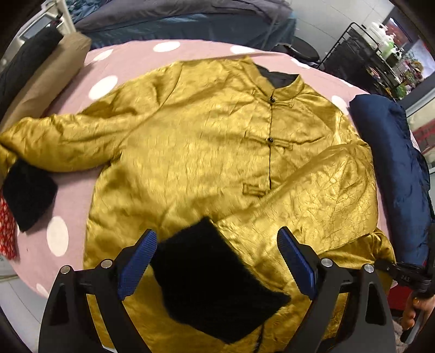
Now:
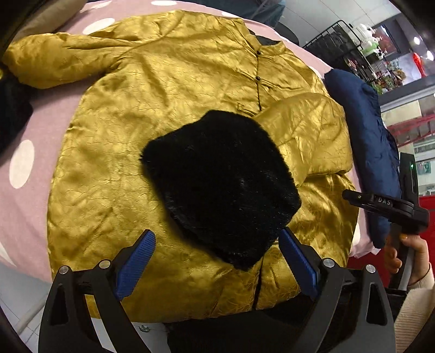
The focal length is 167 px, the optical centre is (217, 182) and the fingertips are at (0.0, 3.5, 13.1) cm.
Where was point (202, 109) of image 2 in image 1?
[204, 200]
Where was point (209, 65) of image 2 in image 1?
[212, 137]
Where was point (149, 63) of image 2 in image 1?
[148, 150]
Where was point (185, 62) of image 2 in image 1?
[186, 140]
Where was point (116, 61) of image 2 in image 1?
[117, 151]
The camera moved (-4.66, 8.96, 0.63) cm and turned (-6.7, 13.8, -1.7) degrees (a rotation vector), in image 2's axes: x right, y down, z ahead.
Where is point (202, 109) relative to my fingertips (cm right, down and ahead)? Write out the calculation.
In image 1: (204, 200)
Lens distortion: too large to triangulate
Estimated depth ~ 19.7 cm
Right of the camera ~ -1.9 cm
Down from the camera ~ -9.3 cm
From the fingertips = (right, down, depth) - fingertips = (-1.9, -9.3, 19.7) - (0.0, 3.5, 13.1) = (-1.9, -12.8, 6.6) cm
Between the fingers? no
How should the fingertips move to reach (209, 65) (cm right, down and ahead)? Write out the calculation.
In image 1: (212, 137)
Lens distortion: too large to triangulate
Estimated depth ~ 21.2 cm
Right of the camera ~ -1.3 cm
Down from the camera ~ -18.1 cm
From the fingertips = (right, down, depth) - fingertips = (-1.3, -18.1, 21.2) - (0.0, 3.5, 13.1) = (-1.3, -21.6, 8.1) cm
Between the fingers? no
